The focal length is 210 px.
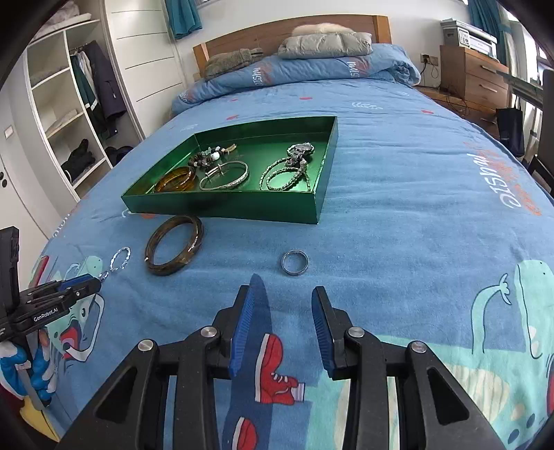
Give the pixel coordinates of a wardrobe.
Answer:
(72, 103)

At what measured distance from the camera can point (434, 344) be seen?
0.324 feet

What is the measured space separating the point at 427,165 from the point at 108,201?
0.614 meters

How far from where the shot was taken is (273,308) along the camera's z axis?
143 mm

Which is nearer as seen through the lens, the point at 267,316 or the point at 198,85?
the point at 267,316

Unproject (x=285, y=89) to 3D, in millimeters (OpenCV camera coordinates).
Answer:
(17, -674, 811)

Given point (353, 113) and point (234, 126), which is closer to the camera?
point (234, 126)

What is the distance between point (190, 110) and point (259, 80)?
17.10 inches

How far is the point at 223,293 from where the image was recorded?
0.159 m

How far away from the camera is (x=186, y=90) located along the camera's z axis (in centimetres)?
109.2

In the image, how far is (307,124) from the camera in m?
0.323

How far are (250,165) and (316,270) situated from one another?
0.196 m

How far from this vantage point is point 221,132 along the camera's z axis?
1.241 feet

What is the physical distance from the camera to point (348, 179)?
22.8cm

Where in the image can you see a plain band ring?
(294, 262)

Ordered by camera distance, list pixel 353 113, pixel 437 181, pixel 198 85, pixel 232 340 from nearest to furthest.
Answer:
1. pixel 232 340
2. pixel 437 181
3. pixel 353 113
4. pixel 198 85

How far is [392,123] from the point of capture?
353 mm

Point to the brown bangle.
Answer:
(173,249)

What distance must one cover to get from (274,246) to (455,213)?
0.617ft

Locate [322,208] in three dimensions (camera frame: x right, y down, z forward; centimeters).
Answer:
(3.9, -2.7, 20.1)

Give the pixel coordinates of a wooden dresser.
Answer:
(474, 76)
